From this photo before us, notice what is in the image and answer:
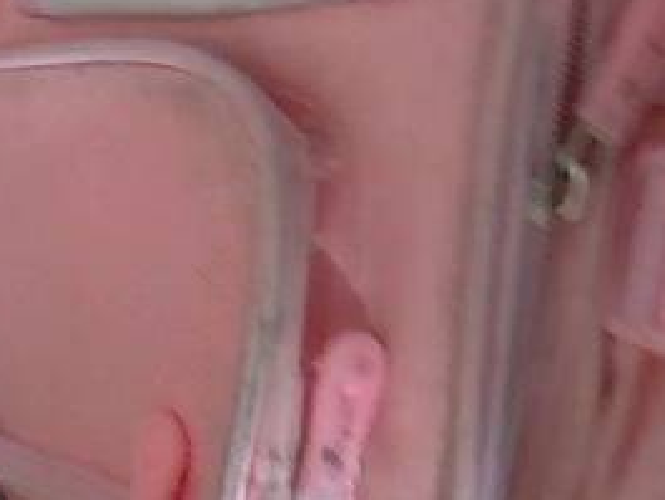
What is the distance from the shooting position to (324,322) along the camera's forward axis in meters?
0.175

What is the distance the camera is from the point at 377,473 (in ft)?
0.568

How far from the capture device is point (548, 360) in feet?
0.576

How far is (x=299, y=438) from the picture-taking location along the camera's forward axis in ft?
0.557

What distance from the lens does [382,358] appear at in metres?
0.171

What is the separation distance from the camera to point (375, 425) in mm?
172
